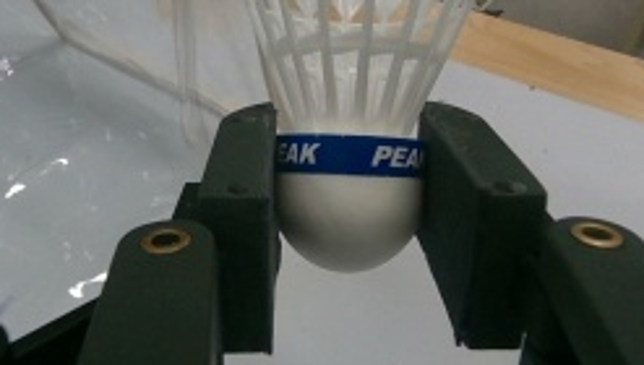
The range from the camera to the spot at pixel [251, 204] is 0.08 meters.
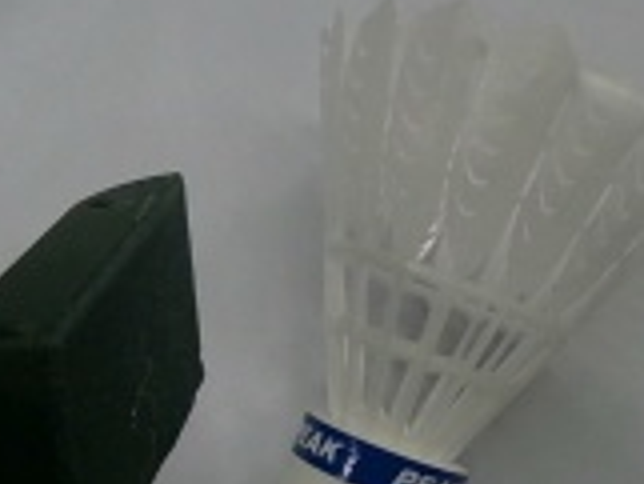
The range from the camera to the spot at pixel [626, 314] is 0.15 meters.
